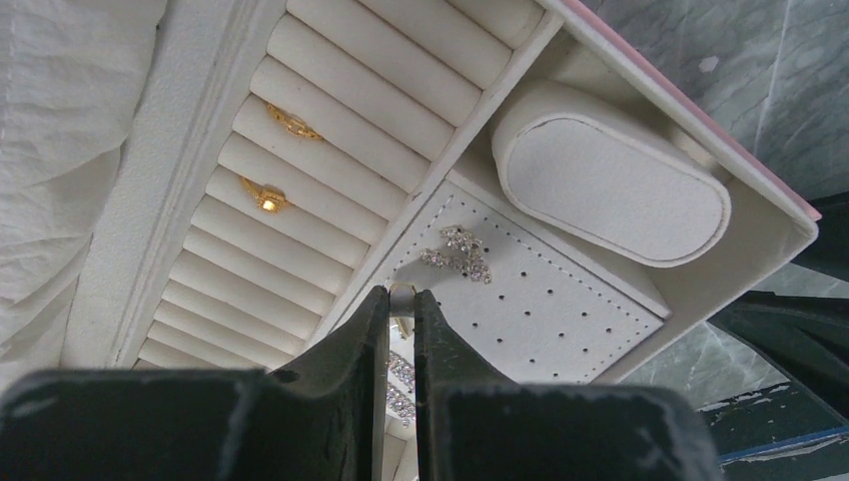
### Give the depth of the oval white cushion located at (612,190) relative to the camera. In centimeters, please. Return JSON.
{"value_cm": 12.3}

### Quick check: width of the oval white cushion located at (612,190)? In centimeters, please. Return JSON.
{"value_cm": 3.5}

